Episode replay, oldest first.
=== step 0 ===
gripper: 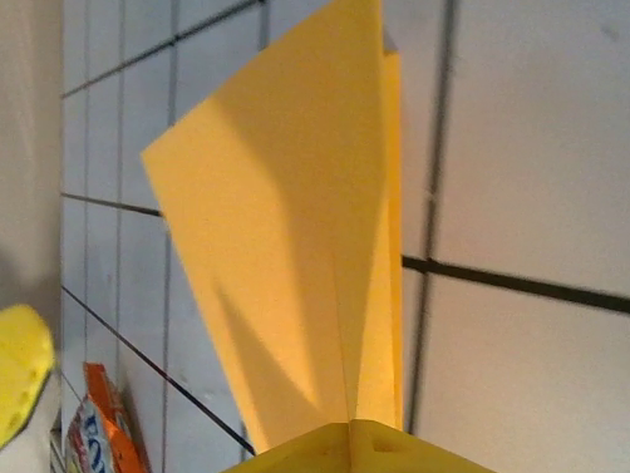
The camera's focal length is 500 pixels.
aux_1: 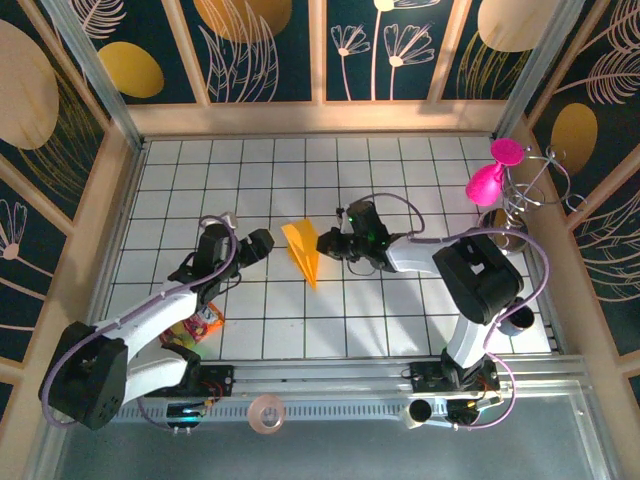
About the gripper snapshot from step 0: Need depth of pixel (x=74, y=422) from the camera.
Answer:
Estimated at 385 mm.
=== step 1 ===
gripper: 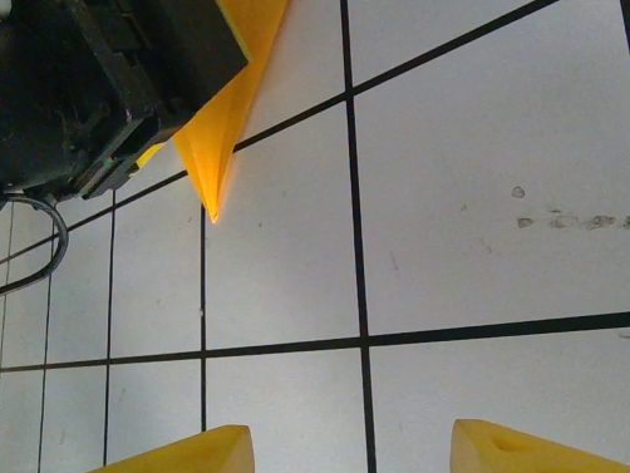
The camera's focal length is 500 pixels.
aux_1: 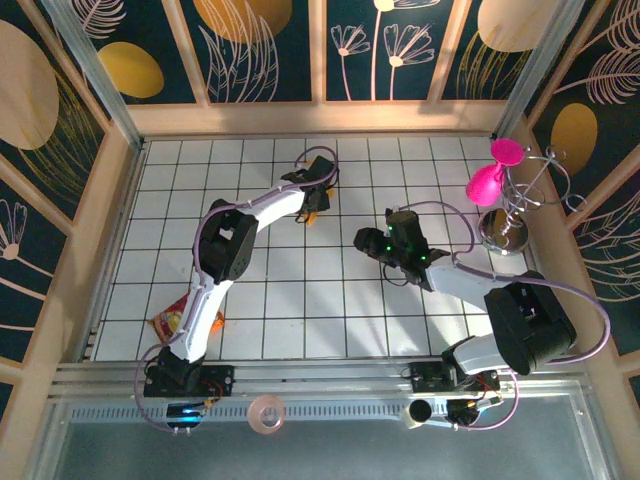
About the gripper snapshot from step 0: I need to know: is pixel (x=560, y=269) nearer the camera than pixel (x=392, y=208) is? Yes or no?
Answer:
Yes.
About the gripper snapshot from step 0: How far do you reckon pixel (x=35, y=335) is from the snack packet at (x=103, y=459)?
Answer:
Straight line: 170 mm.
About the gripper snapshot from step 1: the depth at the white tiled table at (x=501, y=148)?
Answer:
The camera is 157 mm from the white tiled table at (x=501, y=148).
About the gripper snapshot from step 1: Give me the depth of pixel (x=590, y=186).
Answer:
It's 137 mm away.
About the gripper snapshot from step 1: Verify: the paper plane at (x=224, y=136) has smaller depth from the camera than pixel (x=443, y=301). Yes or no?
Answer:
No.
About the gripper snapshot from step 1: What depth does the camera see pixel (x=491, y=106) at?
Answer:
It's 162 mm away.
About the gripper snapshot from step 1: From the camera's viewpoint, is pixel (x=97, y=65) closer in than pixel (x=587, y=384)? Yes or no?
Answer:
No.
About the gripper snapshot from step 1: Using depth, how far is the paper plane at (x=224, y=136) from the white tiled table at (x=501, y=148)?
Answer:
Somewhere around 137 mm.
